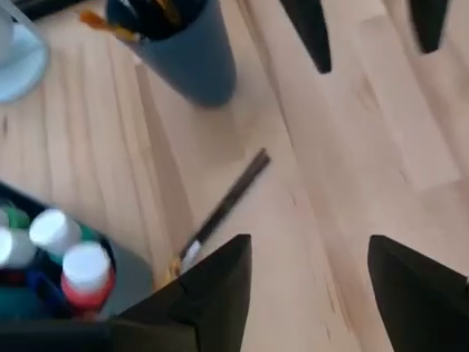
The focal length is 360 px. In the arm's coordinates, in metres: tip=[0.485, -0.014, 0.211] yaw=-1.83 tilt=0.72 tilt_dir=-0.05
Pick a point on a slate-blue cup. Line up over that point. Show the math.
Slate-blue cup: pixel (191, 58)
Where the gripper would land: (339, 298)
Offset right in the picture ≈ -0.102 m
Offset up in the picture ≈ 0.177 m
Picture right, in the arm's axes = (cos(yaw), sin(yaw)) = (cos(-1.83), sin(-1.83)) = (-0.256, -0.967)
Picture up, in the arm's axes = (-sin(yaw), cos(yaw)) = (0.967, -0.256)
Move = offset right * picture right + offset up * picture up = -0.102 * (-0.256, -0.967) + 0.177 * (0.967, -0.256) = (0.197, 0.053) m
Goal = tip + move = (0.485, -0.014) + (0.197, 0.053) = (0.682, 0.039) m
Length of the move = sqrt(0.197^2 + 0.053^2) = 0.204 m
Lined up already (within 0.02 m)? 0.204 >= 0.02, so no
